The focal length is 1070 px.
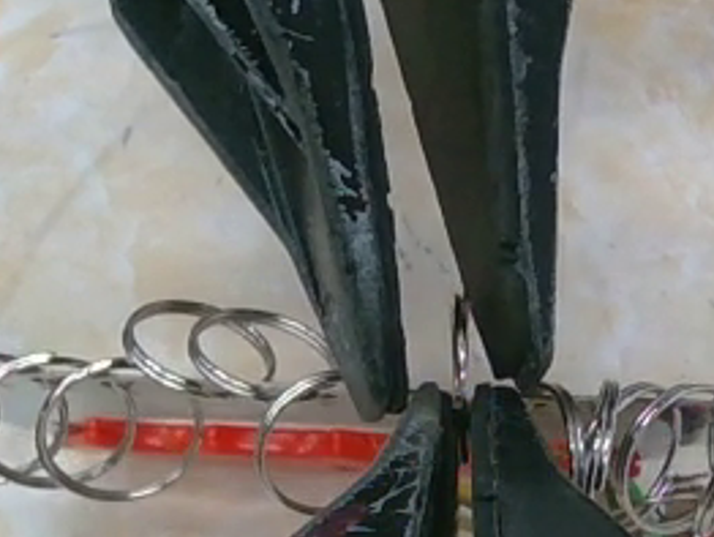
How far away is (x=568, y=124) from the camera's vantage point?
29.1 centimetres

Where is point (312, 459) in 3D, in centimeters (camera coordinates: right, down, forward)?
(-0.9, 4.0, 22.8)

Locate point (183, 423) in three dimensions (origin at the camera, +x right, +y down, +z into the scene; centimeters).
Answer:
(-3.6, 3.3, 23.2)

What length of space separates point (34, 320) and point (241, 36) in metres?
0.14

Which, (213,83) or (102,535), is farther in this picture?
(102,535)

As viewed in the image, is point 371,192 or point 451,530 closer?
point 451,530

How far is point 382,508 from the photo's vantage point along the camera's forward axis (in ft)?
0.32

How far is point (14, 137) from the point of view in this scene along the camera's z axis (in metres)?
0.28

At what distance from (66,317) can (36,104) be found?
6.6cm

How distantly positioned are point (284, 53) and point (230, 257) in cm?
14.9

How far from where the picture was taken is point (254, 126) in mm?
154

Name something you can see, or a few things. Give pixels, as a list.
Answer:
- thin metal ring [459, 342]
- keyring [53, 423]

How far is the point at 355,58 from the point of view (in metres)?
0.12

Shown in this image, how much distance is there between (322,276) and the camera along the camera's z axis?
0.457ft

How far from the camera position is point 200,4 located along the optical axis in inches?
5.50

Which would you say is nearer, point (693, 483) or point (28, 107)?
point (693, 483)

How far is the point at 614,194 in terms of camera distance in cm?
27.8
